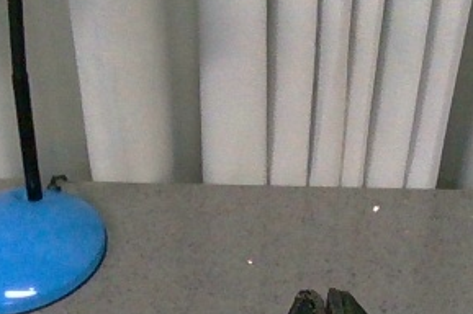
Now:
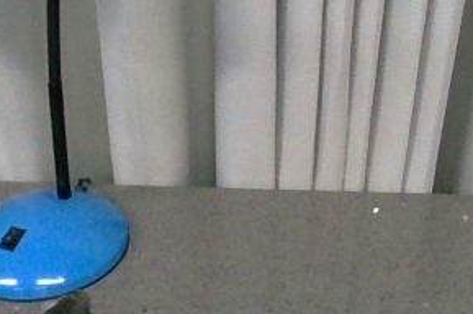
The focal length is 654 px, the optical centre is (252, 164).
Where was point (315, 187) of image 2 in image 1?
[310, 183]
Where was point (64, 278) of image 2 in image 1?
[35, 291]
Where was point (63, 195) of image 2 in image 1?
[33, 196]
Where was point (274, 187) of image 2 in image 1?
[265, 183]
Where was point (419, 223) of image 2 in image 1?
[423, 222]
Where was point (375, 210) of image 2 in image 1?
[375, 208]
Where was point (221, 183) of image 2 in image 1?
[208, 180]
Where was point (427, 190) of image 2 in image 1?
[432, 186]
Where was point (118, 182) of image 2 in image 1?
[96, 178]
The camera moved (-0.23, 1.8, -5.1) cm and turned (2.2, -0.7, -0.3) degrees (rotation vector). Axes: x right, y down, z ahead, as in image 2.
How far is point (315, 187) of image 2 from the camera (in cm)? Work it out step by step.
Match in image 1: (310, 183)
Lens distortion: small
Corrected for the turn = (310, 183) rotated by (-2.2, 0.7, 0.3) degrees = (318, 209)
Parallax in y = 209 - 187 = 22 px
Pixels from centre = 209 - 164 = 45 px
Depth = (focal length * move down - pixels from centre * move ahead) / parallax = (654 * 1.8 - 45 * (-5.1)) / 22 = (1177.2 - (-229.5)) / 22 = 1406.7 / 22 = 63.9 cm
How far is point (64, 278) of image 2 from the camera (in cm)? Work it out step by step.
Match in image 1: (35, 291)
Lens distortion: small
Corrected for the turn = (35, 291) rotated by (-2.2, 0.7, 0.3) degrees = (41, 316)
Parallax in y = 316 - 278 = 38 px
Pixels from centre = 316 - 164 = 152 px
Depth = (focal length * move down - pixels from centre * move ahead) / parallax = (654 * 1.8 - 152 * (-5.1)) / 38 = (1177.2 - (-775.2)) / 38 = 1952.4 / 38 = 51.4 cm
